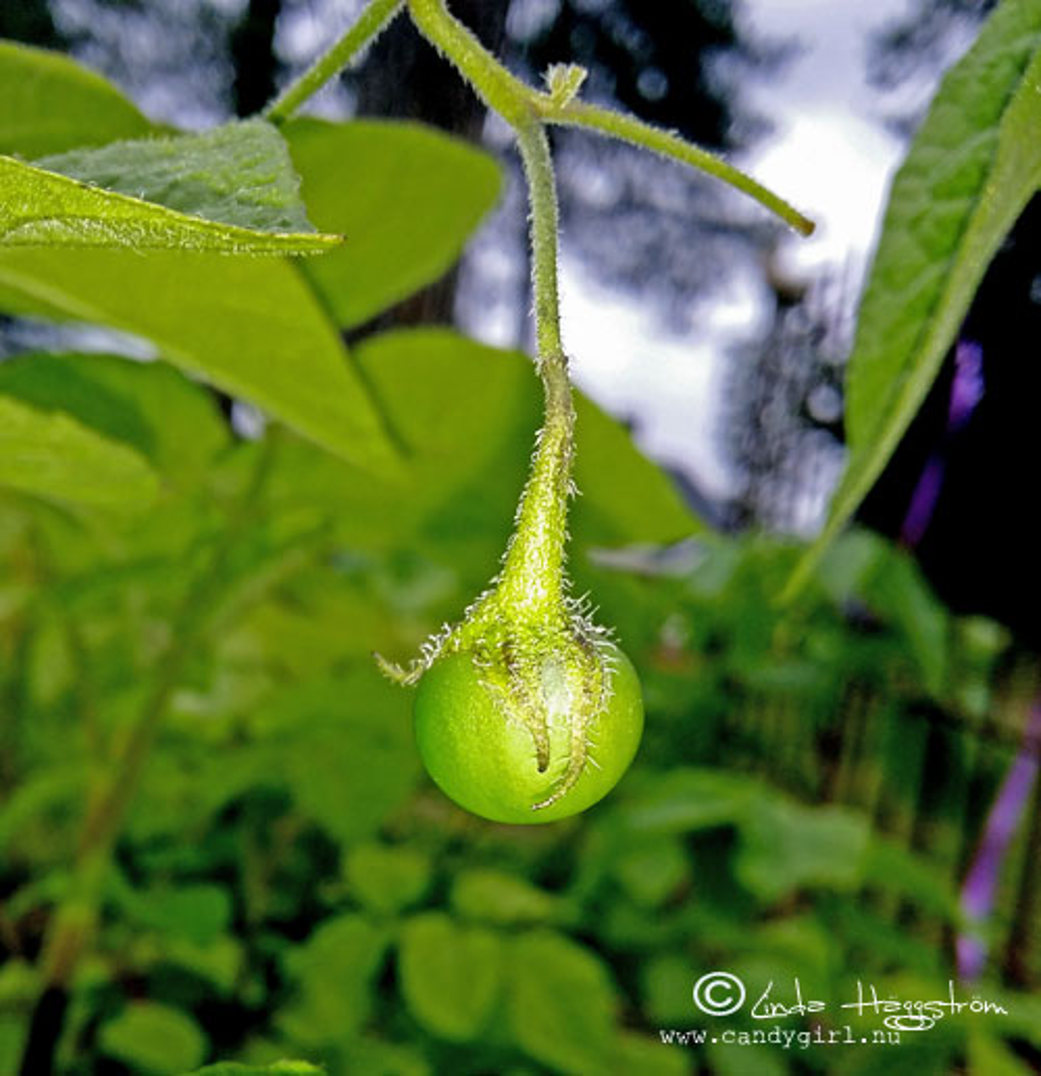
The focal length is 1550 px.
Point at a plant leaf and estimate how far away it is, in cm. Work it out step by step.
Position in the image: (388, 207)
Opposite edges: (332, 315), (427, 130)
Size in the image = √((427 - 332)² + (315 - 130)²) = 208 px
Real size ≈ 1.8 cm
Depth = focal length · real size / size in the image = 1550 · 1.8 / 208 = 13.4 cm
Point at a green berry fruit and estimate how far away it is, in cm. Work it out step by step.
Position in the image: (511, 746)
Opposite edges: (417, 737), (642, 731)
Size in the image = √((642 - 417)² + (737 - 731)²) = 225 px
Real size ≈ 1.2 cm
Depth = focal length · real size / size in the image = 1550 · 1.2 / 225 = 8.3 cm
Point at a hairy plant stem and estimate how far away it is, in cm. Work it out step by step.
Position in the image: (556, 433)
Opposite edges: (536, 617), (540, 125)
Size in the image = √((540 - 536)² + (617 - 125)²) = 492 px
Real size ≈ 2.5 cm
Depth = focal length · real size / size in the image = 1550 · 2.5 / 492 = 7.9 cm
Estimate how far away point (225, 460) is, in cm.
15.4
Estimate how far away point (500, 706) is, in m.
0.080
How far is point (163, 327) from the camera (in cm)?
9.4
